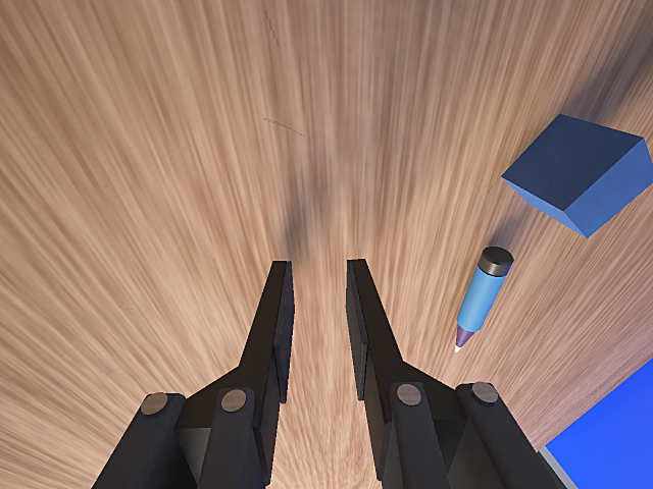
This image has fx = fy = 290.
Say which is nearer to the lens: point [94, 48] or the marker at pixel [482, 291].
point [94, 48]

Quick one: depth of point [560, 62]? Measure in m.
around 0.098 m

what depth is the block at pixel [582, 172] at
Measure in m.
around 0.099 m

